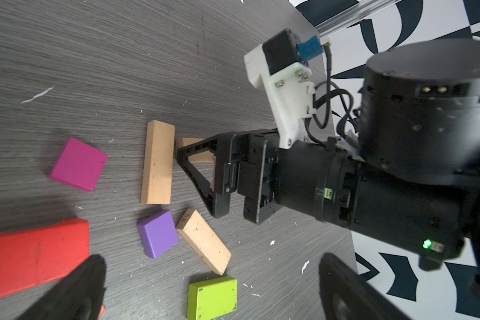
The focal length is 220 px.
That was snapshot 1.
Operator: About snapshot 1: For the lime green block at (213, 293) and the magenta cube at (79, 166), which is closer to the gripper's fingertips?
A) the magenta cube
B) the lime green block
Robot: A) the magenta cube
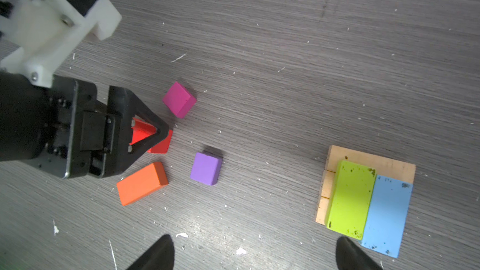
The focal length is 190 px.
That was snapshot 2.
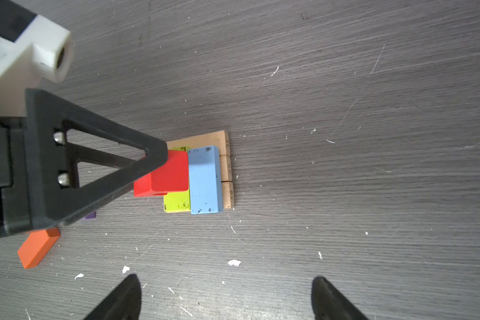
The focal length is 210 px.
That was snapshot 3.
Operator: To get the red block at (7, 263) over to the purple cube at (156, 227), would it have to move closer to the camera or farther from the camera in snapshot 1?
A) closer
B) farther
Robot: B) farther
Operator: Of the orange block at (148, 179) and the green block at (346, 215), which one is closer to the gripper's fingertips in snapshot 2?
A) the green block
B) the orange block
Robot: A) the green block
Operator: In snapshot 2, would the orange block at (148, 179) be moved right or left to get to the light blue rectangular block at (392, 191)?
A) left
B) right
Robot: B) right
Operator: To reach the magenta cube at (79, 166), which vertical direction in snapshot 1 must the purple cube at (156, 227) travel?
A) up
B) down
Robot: A) up
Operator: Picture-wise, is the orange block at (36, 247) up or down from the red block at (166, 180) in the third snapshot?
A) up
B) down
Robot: B) down
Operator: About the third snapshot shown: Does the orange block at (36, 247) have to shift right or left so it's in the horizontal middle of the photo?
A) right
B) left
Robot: A) right
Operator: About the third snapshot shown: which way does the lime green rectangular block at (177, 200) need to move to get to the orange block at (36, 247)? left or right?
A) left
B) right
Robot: A) left
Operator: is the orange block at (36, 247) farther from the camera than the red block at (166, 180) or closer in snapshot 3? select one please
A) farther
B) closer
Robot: A) farther
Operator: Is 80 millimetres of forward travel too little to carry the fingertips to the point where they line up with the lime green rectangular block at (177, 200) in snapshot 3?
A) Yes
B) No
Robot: A) Yes
